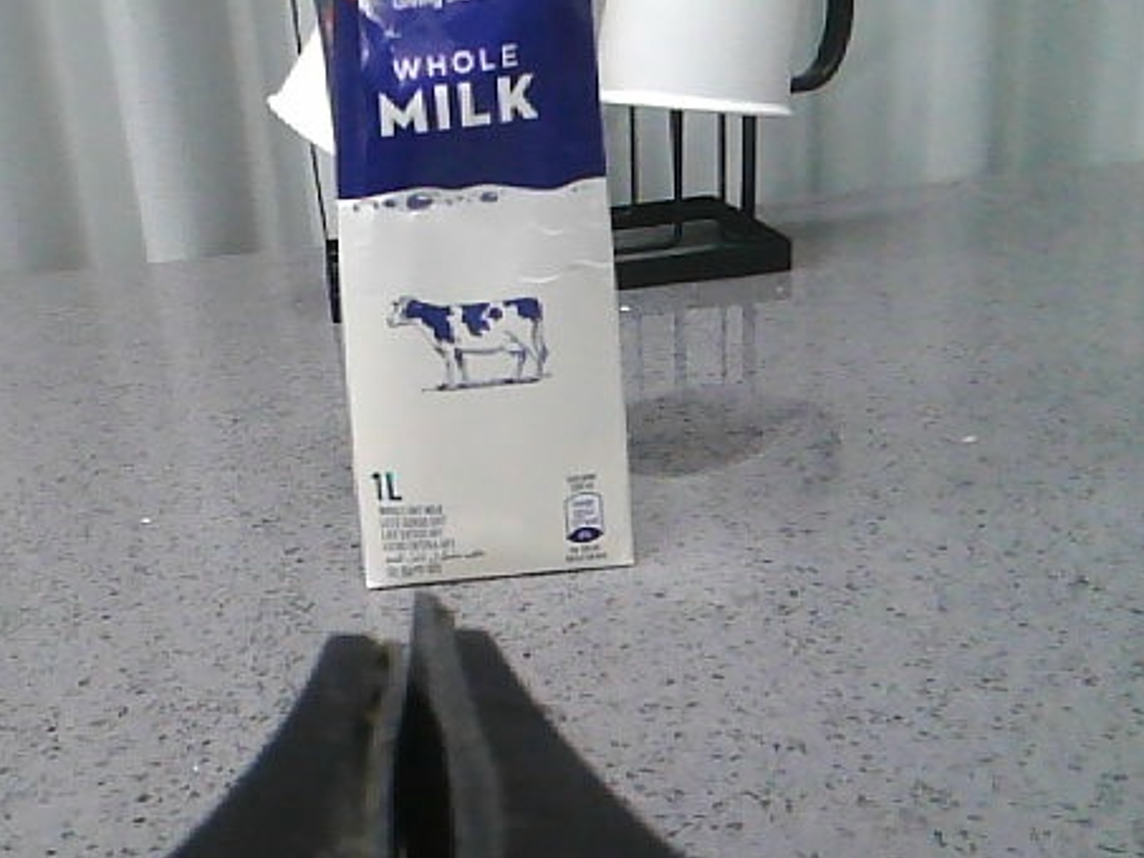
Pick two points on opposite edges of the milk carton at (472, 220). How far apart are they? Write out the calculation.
Actual size ≈ 6.5 cm
Edges: (338, 233), (607, 208)
Size in the image = √((607 - 338)² + (233 - 208)²) = 270 px
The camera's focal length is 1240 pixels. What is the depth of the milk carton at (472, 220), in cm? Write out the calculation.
Depth = focal length × actual size / size in the image = 1240 × 6.5 / 270 = 29.9 cm
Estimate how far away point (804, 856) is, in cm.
23.0
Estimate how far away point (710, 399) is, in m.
0.45
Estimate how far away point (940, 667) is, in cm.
28.2
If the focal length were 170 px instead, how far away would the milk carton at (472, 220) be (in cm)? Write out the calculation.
Depth = focal length × actual size / size in the image = 170 × 6.5 / 270 = 4.1 cm
